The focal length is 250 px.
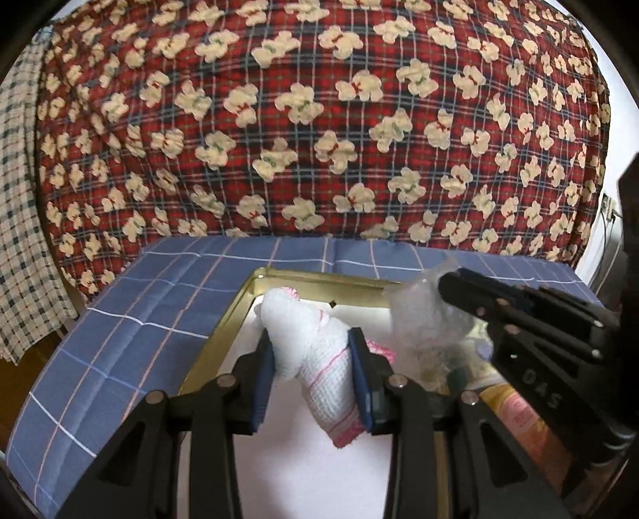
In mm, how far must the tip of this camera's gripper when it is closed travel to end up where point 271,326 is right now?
32

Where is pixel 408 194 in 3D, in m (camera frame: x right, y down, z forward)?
(0.179, -0.147, 0.416)

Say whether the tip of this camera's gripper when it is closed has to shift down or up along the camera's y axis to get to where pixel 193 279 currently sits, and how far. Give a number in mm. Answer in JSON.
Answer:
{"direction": "up", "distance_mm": 25}

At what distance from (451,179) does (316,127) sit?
27.1cm

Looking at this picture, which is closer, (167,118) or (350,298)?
(350,298)

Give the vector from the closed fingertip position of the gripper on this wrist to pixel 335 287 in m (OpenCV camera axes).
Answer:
(0.027, -0.017, 0.160)

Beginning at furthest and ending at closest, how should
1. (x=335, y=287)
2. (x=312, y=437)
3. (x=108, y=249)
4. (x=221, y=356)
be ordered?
(x=108, y=249)
(x=335, y=287)
(x=221, y=356)
(x=312, y=437)

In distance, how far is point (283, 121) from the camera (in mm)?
337

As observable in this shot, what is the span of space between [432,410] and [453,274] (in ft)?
0.31

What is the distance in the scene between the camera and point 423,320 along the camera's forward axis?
0.14 metres

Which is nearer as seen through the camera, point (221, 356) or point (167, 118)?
point (221, 356)

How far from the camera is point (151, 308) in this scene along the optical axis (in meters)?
0.28

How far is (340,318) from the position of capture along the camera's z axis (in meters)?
0.28

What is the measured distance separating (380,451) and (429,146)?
448mm

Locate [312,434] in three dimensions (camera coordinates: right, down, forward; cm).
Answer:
(0.0, 12.9, 16.4)

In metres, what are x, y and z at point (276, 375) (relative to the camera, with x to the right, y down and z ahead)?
(-0.016, 0.047, 0.105)

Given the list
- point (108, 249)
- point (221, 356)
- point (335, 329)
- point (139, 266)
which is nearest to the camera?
point (335, 329)

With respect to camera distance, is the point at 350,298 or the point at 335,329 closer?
the point at 335,329

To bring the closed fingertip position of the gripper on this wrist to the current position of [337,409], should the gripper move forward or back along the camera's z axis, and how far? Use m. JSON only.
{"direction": "back", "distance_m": 0.044}

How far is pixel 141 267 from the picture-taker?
1.224ft

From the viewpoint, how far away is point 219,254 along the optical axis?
1.378 feet

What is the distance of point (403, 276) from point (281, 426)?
298 millimetres

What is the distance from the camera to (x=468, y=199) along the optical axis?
1.366 ft

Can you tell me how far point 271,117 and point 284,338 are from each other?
1.203 ft

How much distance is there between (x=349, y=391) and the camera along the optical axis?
89 mm

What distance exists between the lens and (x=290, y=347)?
0.338 ft

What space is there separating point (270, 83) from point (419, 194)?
0.33m
